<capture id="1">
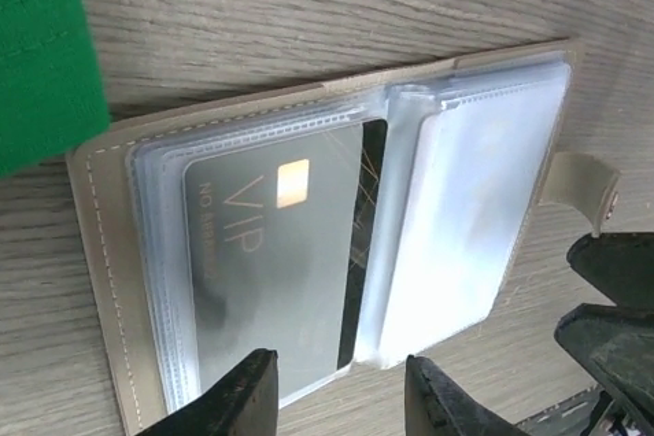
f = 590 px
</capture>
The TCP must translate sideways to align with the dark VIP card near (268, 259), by 1.7 cm left.
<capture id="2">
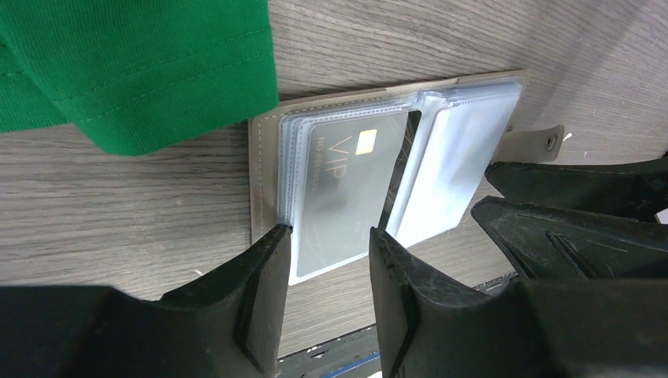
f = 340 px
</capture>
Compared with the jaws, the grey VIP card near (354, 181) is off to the right.
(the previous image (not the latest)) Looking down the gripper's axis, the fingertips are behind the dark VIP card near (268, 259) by 1.6 cm.
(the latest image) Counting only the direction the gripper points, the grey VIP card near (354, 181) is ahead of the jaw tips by 1.7 cm.
